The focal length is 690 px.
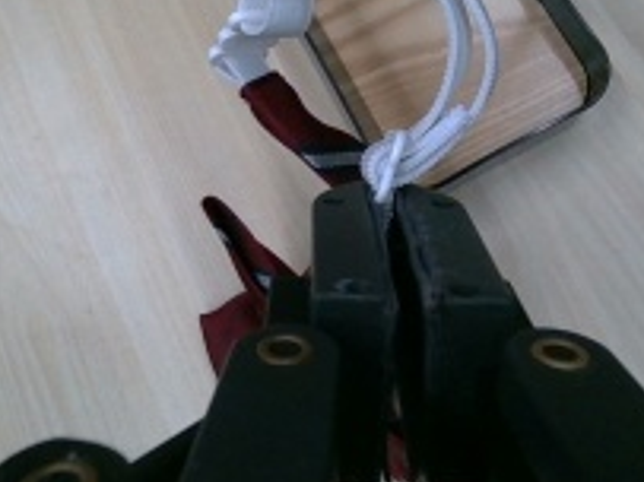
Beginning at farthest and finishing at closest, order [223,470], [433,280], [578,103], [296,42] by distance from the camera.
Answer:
1. [296,42]
2. [578,103]
3. [433,280]
4. [223,470]

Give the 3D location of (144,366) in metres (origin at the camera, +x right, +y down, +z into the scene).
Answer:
(-0.074, 0.052, 0.291)

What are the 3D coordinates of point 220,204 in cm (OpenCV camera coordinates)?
(-4.3, -1.6, 29.2)

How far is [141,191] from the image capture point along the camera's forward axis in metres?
0.300

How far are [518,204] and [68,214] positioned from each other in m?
0.194

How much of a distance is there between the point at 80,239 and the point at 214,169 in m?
0.065

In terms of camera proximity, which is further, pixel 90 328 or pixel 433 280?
pixel 90 328

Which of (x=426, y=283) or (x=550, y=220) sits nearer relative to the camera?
(x=426, y=283)

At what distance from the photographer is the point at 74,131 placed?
305 millimetres

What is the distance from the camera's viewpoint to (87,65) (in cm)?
30.9

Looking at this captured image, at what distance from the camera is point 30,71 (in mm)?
310

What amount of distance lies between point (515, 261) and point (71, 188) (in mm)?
194

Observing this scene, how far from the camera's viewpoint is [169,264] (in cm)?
29.5

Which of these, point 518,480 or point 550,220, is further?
point 550,220

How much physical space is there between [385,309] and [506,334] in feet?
0.044

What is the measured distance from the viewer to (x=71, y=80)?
0.308m

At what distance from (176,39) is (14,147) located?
8.8cm

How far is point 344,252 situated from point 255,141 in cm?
21.8

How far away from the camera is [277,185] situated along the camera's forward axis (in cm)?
29.6

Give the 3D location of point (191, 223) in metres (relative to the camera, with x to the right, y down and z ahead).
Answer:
(-0.056, -0.008, 0.297)

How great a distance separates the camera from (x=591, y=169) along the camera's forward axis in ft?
0.945

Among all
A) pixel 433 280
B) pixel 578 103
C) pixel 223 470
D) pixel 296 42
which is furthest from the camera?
pixel 296 42

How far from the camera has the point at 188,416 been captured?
28.7 centimetres
